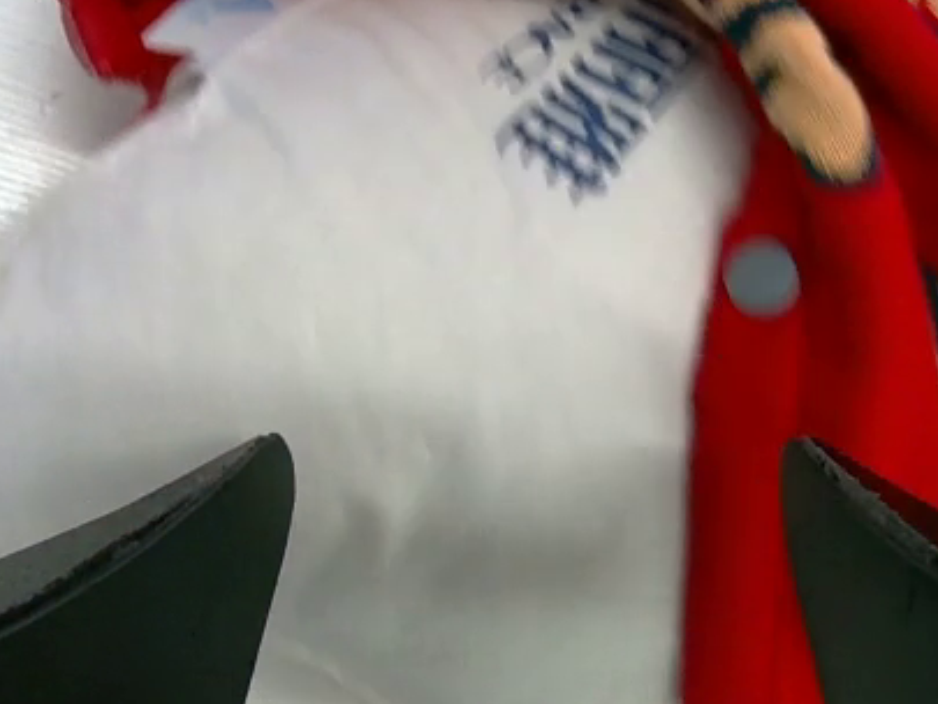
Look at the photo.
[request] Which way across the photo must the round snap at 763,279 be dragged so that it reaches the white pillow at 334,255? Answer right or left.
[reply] Left.
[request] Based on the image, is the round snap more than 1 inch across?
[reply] No.
